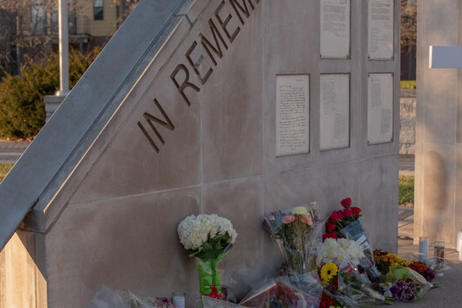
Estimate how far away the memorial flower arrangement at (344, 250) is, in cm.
616.0
